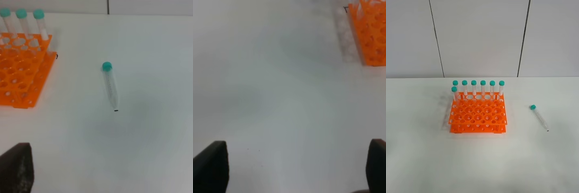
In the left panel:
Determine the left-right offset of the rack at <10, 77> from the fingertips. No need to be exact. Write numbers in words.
left one hundred ninety-three millimetres
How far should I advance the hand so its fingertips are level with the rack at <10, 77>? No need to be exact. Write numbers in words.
three hundred forty-nine millimetres
